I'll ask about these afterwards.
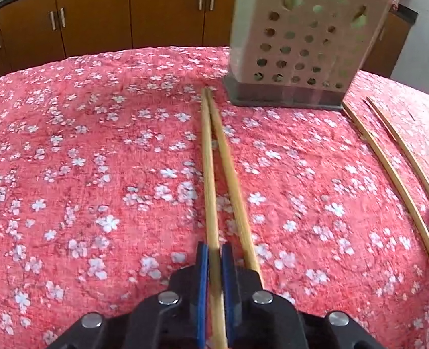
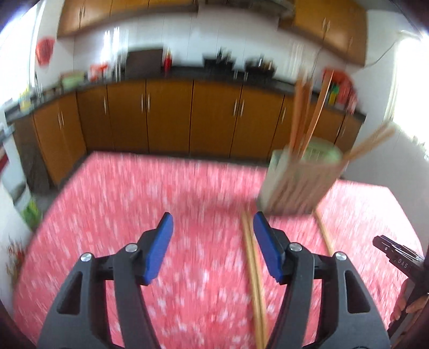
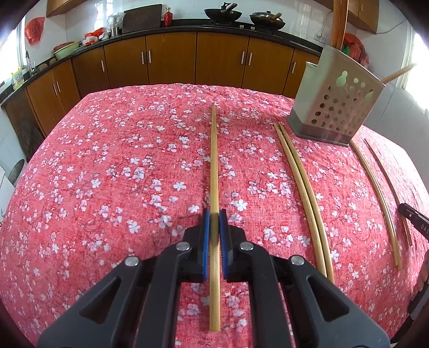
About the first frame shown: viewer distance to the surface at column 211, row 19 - 1113 mm
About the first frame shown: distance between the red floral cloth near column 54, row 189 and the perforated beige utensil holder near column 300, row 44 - 218 mm
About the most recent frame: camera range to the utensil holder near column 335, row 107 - 169 mm
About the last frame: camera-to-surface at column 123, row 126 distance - 198 mm
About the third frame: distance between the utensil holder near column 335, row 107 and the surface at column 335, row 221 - 152 mm
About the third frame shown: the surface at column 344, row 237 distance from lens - 121 mm
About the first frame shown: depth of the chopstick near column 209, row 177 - 156 mm
